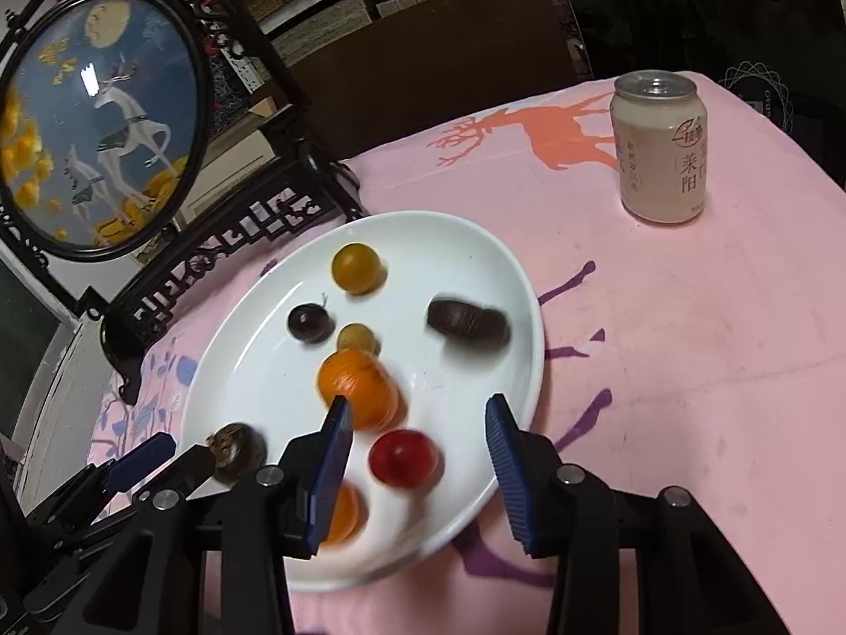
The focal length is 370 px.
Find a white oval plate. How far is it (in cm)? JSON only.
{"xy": [254, 373], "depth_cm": 26.8}
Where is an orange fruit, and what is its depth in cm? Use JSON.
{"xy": [352, 373], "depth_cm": 17.3}
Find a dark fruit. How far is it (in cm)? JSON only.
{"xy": [308, 321], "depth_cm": 24.7}
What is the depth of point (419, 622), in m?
0.126
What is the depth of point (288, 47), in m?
0.829
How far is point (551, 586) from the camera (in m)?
0.118
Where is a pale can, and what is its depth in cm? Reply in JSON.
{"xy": [660, 117], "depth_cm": 15.2}
